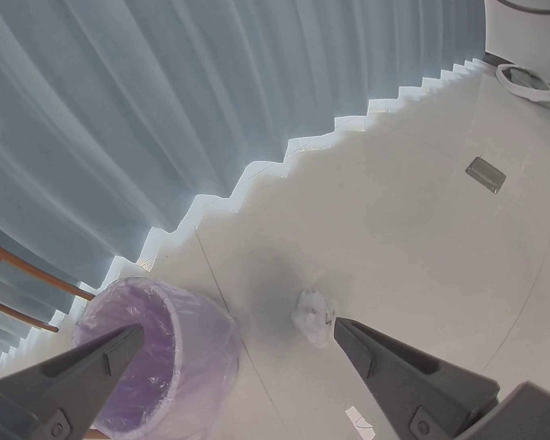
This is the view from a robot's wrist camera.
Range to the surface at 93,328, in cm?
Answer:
22.9
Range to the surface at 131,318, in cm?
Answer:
28.5
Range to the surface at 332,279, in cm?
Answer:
43.6
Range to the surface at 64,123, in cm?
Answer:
27.4
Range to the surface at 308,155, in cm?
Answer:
69.5
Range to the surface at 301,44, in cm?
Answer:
47.5
